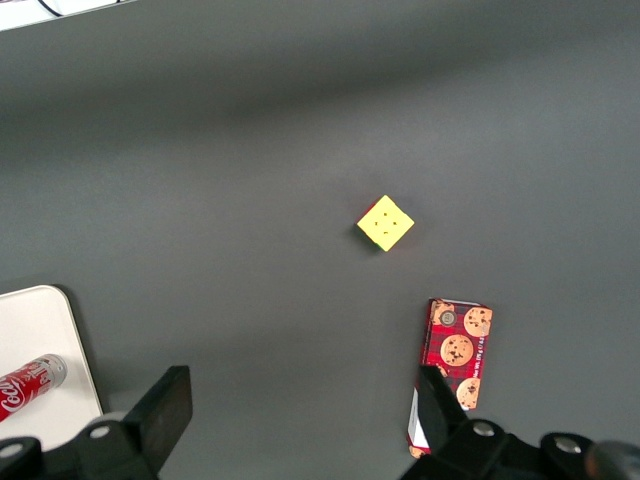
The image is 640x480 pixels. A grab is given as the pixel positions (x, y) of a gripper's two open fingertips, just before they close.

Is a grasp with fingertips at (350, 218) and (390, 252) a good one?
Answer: Yes

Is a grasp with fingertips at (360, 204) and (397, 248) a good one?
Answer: Yes

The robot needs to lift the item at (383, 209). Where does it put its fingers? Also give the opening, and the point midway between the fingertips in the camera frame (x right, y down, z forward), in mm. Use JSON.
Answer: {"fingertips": [[362, 204], [401, 241]], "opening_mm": 77, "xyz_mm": [83, -25, 558]}

